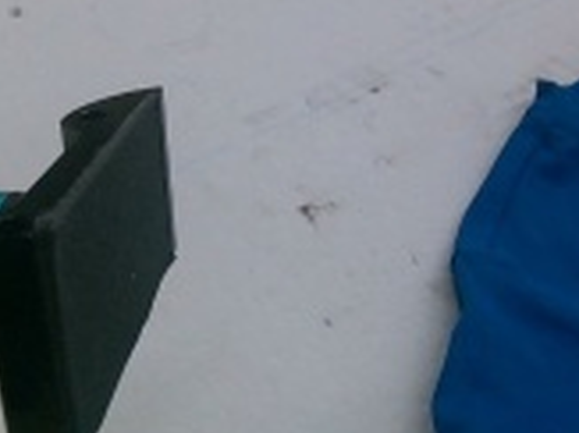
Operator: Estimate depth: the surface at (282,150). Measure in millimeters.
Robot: Measured from the camera, the surface at (282,150) is 274 millimeters away.
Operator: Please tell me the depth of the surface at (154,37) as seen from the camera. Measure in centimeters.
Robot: In camera coordinates, the surface at (154,37) has a depth of 31.5 centimeters.
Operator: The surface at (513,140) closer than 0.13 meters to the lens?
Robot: Nope.
